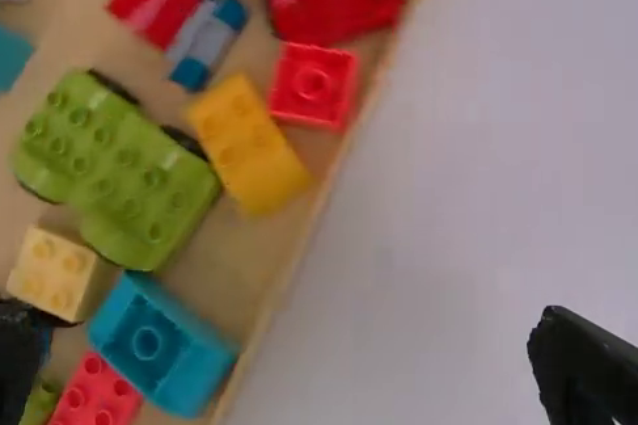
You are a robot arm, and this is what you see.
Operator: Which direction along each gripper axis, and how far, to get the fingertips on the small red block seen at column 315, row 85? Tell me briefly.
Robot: 1.4 cm to the right, 0.2 cm up and 13.3 cm forward, relative to the hand.
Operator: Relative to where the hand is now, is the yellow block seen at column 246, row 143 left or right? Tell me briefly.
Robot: It's left for the yellow block seen at column 246, row 143.
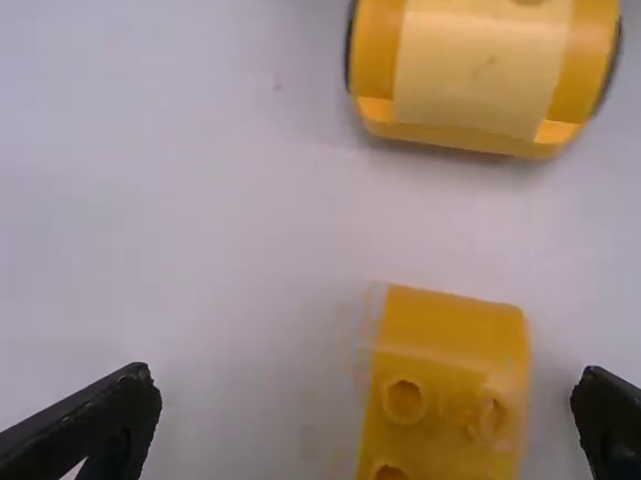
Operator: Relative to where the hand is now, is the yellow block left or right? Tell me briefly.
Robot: It's right for the yellow block.
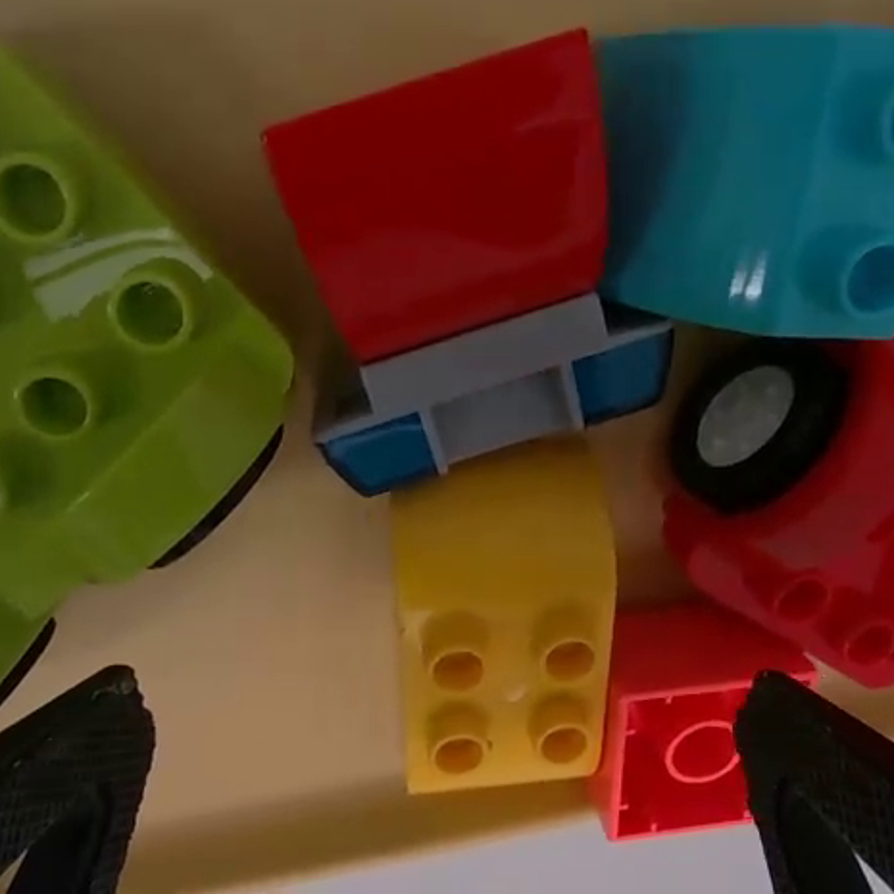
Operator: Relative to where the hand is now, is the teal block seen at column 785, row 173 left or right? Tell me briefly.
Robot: It's right for the teal block seen at column 785, row 173.
